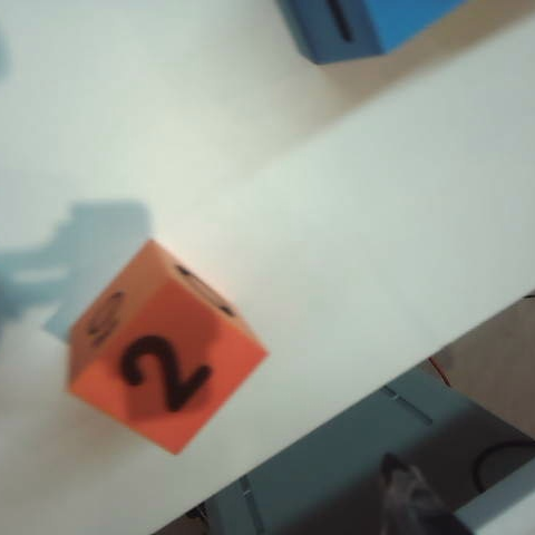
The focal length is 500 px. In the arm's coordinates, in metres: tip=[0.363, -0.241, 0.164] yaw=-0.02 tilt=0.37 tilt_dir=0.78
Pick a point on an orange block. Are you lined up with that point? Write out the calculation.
Orange block: at (165, 349)
Spot straight below the gripper: (139, 327)
Offset right in the picture ≈ 0.009 m
Offset up in the picture ≈ -0.009 m
Picture right, in the arm's axes = (cos(yaw), sin(yaw)) = (cos(-0.02), sin(-0.02)) = (1.000, -0.020)
Picture up, in the arm's axes = (-sin(yaw), cos(yaw)) = (0.020, 1.000)
Move = offset right * picture right + offset up * picture up = 0.009 * (1.000, -0.020) + (-0.009) * (0.020, 1.000) = (0.009, -0.009) m
Target = tip + move = (0.363, -0.241) + (0.009, -0.009) = (0.372, -0.250) m
Length of the move = sqrt(0.009^2 + (-0.009)^2) = 0.013 m
Lined up (within 0.02 m)? 0.013 < 0.02, so yes
